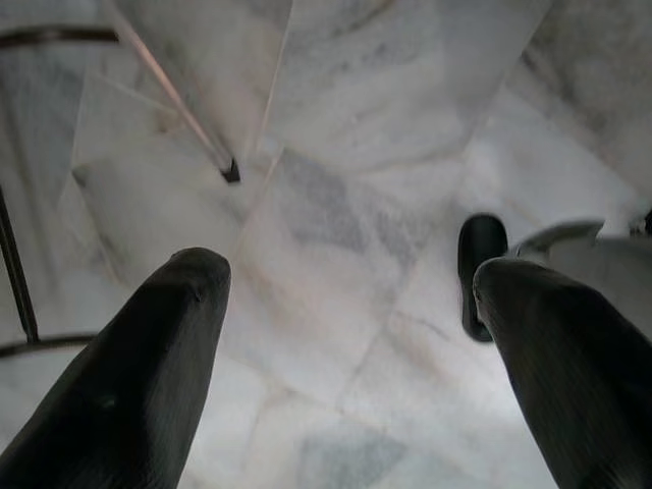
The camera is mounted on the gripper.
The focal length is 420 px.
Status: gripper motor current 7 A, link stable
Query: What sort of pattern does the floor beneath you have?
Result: Marble-like veining
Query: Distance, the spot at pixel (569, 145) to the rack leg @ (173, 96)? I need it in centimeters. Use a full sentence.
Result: Taking depth into account, the spot at pixel (569, 145) and the rack leg @ (173, 96) are 57.3 cm apart.
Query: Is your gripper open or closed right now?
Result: Open
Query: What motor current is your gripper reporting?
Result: My gripper motor current is reported as 7 A.
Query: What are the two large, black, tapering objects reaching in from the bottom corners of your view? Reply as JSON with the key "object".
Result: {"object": "gripper fingers"}
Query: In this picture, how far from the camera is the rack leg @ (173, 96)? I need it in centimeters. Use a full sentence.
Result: The rack leg @ (173, 96) is at a depth of 62.2 cm.
